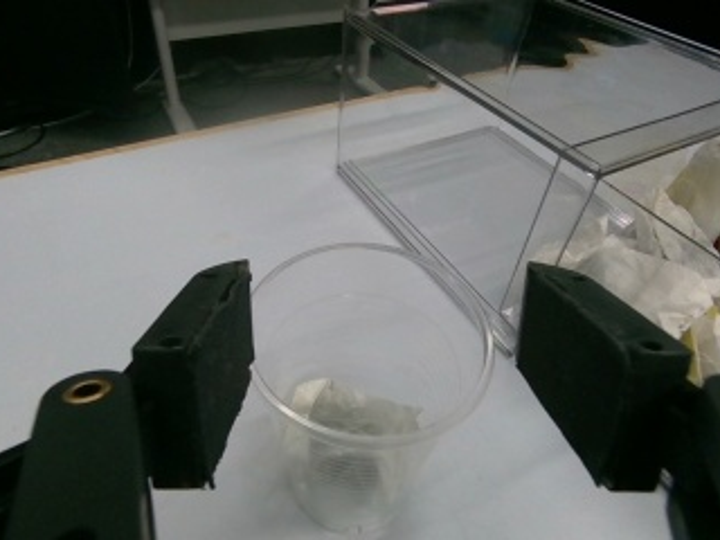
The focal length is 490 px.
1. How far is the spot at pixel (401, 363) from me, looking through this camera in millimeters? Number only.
181
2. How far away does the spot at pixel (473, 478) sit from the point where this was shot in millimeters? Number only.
204
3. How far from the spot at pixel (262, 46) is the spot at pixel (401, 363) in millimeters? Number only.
2159
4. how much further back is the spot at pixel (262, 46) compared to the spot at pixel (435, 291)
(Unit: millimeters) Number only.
1891
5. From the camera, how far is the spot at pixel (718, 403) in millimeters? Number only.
62
